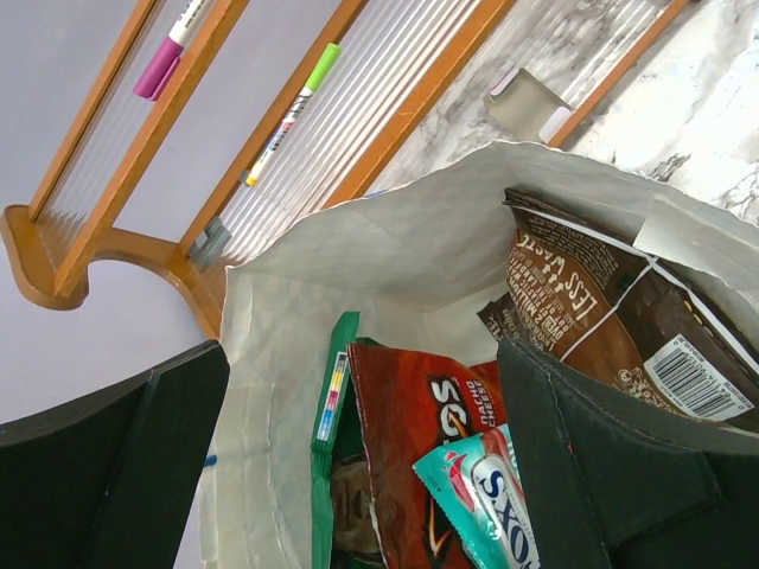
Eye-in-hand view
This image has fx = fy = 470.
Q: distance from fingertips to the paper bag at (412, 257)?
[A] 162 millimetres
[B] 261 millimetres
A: A
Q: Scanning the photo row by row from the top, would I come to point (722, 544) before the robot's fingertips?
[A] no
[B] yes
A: A
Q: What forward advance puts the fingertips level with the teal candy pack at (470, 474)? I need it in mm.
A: 16 millimetres
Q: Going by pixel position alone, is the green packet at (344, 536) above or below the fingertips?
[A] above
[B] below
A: B
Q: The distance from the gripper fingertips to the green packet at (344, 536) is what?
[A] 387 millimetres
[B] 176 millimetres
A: B
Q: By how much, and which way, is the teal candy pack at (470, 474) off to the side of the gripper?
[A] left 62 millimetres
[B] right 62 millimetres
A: B
